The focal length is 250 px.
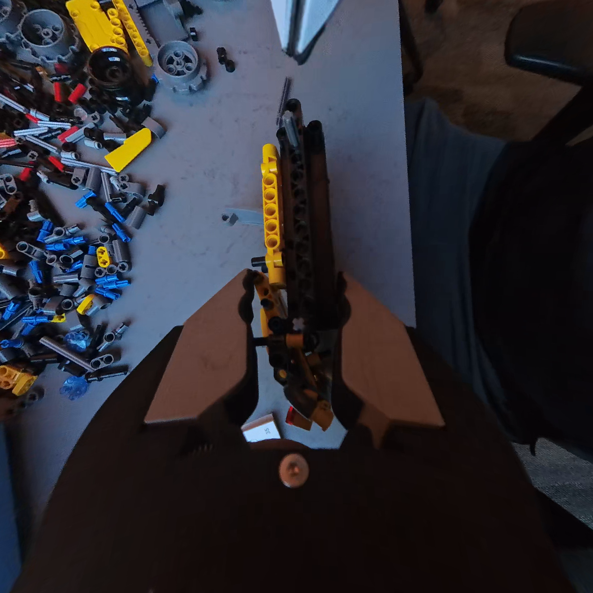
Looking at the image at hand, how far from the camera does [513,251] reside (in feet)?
0.83

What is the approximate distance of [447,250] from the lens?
0.974 feet

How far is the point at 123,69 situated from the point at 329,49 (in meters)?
0.16

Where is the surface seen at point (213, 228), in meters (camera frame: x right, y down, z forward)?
(-0.064, -0.052, 0.191)

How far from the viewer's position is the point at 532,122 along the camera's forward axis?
1.00m

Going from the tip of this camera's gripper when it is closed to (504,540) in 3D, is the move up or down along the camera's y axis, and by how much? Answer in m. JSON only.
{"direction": "down", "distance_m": 0.057}

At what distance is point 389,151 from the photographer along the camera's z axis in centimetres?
20.7

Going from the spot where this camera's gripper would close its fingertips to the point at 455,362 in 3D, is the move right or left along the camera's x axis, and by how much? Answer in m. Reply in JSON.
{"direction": "right", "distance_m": 0.181}

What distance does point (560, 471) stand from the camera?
872 mm

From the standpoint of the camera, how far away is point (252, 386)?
7.4 cm

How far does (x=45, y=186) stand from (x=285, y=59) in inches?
8.39

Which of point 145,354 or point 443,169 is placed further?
point 443,169

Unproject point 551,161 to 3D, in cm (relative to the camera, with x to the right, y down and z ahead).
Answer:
(26.6, -14.0, 25.9)

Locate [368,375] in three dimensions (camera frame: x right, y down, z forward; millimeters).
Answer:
(21, 24, 74)

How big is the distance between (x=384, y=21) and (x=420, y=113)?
0.484ft

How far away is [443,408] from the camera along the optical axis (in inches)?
2.56

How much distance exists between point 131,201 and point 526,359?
376 mm

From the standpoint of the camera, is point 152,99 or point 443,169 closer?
point 152,99

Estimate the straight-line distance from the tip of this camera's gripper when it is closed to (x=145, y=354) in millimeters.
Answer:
125

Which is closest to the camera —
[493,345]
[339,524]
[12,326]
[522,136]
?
[339,524]

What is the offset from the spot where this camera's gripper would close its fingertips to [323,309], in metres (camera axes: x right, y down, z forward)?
(0.013, 0.021, -0.032)

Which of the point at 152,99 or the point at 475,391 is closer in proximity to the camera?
the point at 152,99

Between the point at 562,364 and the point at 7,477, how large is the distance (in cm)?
42.0

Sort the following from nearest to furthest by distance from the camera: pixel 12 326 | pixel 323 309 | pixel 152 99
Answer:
1. pixel 323 309
2. pixel 12 326
3. pixel 152 99

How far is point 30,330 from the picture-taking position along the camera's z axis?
0.17 m

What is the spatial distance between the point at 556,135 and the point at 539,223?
0.31 meters

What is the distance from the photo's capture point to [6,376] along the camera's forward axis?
164 millimetres
